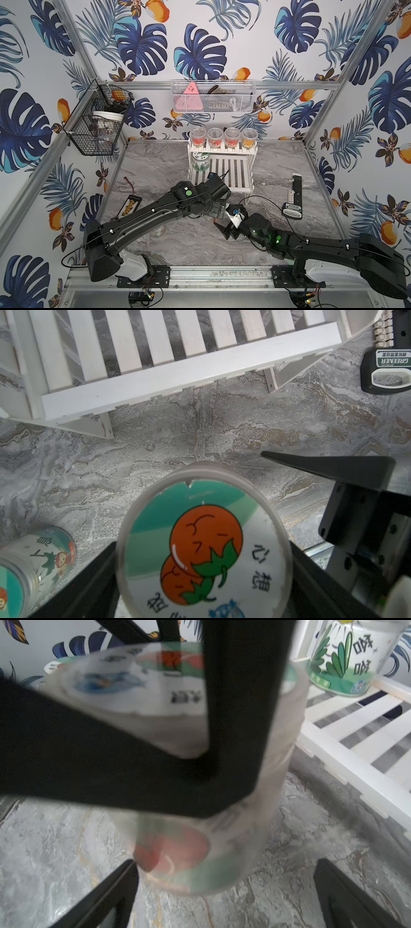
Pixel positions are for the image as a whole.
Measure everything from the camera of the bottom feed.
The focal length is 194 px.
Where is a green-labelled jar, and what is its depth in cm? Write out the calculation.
Location: (353, 651)
Edges: (320, 632), (389, 654)
Apparent size = sqrt((389 - 320)^2 + (654 - 632)^2) = 72 px
Physical size ≈ 7.8 cm
Depth = focal length * physical size / apparent size = 194 * 7.8 / 72 = 21.0 cm
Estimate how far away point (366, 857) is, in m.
0.252
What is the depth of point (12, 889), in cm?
19.0
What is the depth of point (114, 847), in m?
0.225
